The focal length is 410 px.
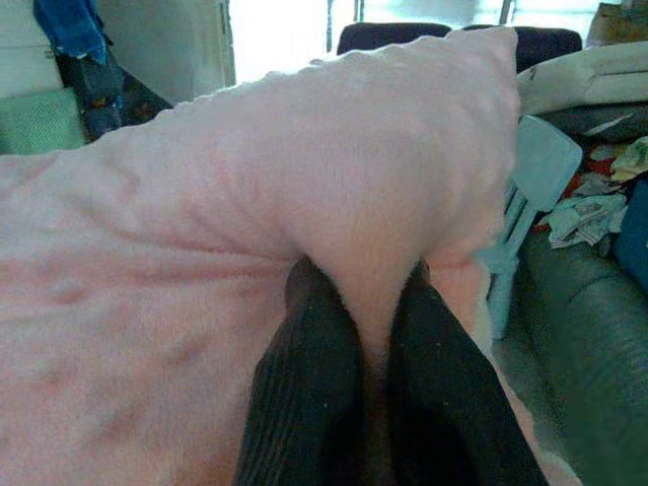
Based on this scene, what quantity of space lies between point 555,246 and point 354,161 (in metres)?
1.073

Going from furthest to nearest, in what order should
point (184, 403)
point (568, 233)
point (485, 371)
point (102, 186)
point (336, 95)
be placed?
point (568, 233), point (102, 186), point (336, 95), point (184, 403), point (485, 371)

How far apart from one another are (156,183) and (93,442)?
6.9cm

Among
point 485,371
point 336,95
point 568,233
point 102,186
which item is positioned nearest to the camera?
point 485,371

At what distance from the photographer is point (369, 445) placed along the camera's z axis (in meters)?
0.068

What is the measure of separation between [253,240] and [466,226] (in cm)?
5.4

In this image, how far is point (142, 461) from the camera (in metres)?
0.077

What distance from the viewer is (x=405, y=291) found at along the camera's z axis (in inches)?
2.72

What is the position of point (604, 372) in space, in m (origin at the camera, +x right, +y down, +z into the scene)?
(0.502, 0.232, 0.736)

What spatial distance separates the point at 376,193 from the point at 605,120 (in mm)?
1266

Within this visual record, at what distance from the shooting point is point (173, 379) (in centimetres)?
9.0

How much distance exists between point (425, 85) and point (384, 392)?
9.3 centimetres

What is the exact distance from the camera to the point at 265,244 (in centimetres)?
10.0

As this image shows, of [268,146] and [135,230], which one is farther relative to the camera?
[135,230]

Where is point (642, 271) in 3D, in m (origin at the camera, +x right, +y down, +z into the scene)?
(0.612, 0.055, 0.791)

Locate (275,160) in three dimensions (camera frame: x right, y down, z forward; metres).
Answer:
(-0.011, -0.018, 0.090)

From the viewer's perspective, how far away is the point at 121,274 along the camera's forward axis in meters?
0.113

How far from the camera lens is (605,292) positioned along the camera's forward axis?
826 millimetres

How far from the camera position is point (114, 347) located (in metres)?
0.096

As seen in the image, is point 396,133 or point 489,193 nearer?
point 396,133

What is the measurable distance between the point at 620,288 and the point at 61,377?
971mm

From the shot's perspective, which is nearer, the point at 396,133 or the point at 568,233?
the point at 396,133

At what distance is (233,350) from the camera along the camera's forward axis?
0.094 meters
